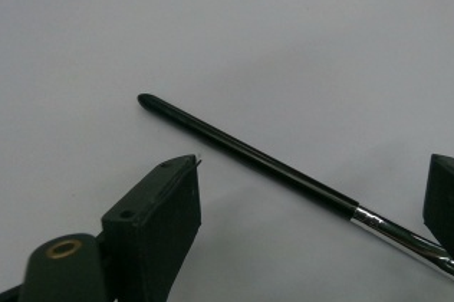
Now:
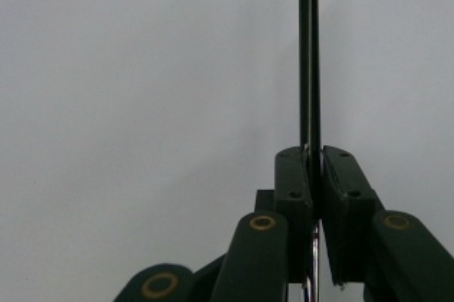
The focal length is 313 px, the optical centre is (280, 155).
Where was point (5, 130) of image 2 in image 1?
[118, 58]
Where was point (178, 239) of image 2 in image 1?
[241, 212]
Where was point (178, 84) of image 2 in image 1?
[291, 69]
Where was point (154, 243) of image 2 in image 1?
[214, 207]
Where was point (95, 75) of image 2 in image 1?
[216, 39]
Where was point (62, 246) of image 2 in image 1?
[121, 176]
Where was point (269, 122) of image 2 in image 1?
[372, 131]
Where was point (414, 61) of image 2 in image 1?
out of view
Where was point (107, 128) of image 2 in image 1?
[209, 85]
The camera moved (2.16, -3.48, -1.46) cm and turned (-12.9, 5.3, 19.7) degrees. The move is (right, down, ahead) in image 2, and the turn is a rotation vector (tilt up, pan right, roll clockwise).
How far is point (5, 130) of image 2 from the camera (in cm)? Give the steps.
Match in image 1: (118, 58)
Lens distortion: small
With the camera's turn undone = (118, 58) rotated by (12.9, -5.3, -19.7) degrees = (24, 44)
Disparity in y = 44 - 130 = -86 px
Pixels from centre = 44 - 155 = -111 px
Depth = (focal length * move down - pixels from centre * move ahead) / disparity = (313 * (-3.48) - (-111) * (-1.46)) / (-86) = (-1089.24 - 162.06) / (-86) = -1251.3 / (-86) = 14.5 cm
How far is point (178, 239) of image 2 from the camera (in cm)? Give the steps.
Match in image 1: (241, 212)
Lens distortion: small
With the camera's turn undone = (241, 212) rotated by (12.9, -5.3, -19.7) degrees = (222, 157)
Disparity in y = 157 - 239 = -82 px
Pixels from centre = 157 - 155 = 2 px
Depth = (focal length * move down - pixels from centre * move ahead) / disparity = (313 * (-3.48) - 2 * (-1.46)) / (-82) = (-1089.24 - (-2.92)) / (-82) = -1086.32 / (-82) = 13.2 cm
